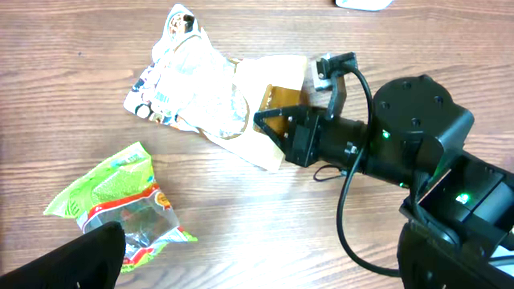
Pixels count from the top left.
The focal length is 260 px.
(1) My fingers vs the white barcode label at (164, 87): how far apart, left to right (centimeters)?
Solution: left 12.0
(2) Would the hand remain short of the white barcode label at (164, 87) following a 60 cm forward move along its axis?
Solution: No
